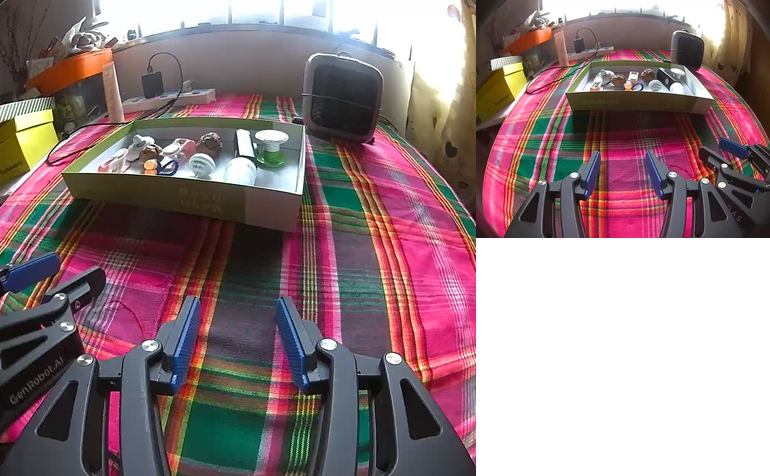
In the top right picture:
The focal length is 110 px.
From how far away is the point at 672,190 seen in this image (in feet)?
0.200

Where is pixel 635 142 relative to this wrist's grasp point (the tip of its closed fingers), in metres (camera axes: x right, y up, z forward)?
(0.016, 0.012, 0.008)

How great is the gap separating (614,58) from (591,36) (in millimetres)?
284

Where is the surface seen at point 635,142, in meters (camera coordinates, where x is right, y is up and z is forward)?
(0.016, -0.023, 0.138)

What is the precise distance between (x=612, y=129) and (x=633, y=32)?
59.4 centimetres

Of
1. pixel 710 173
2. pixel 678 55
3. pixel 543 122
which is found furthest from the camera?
pixel 678 55

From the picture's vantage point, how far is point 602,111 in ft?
0.574

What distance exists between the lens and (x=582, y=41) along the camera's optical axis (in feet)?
1.243

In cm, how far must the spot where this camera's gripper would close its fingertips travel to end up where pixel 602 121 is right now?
5.8

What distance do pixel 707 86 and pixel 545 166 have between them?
1.324 feet

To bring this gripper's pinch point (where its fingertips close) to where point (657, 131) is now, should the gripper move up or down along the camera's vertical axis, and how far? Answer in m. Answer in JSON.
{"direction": "up", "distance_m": 0.026}

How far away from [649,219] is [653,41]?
715mm

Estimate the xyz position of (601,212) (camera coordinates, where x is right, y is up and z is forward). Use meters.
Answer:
(-0.021, -0.086, 0.085)

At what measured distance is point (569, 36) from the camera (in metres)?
0.425

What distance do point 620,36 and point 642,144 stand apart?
60.2 centimetres

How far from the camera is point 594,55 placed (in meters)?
0.402

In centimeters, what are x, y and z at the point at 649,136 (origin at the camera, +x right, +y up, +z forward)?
(3.4, -1.6, 14.3)

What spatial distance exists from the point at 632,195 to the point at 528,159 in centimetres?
15.3

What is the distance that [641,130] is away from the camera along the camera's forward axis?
0.150m

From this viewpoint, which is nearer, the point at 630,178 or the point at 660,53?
the point at 630,178

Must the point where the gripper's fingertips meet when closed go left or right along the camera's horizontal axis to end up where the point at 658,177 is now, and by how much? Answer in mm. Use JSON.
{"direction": "right", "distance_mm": 26}

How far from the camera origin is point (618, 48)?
0.521 metres

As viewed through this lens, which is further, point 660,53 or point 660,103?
point 660,53

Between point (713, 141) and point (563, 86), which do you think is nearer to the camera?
point (713, 141)

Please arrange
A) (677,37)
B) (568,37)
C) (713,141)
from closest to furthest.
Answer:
(713,141)
(677,37)
(568,37)

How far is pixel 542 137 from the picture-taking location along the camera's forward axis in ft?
0.474

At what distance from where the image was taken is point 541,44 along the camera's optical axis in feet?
1.110
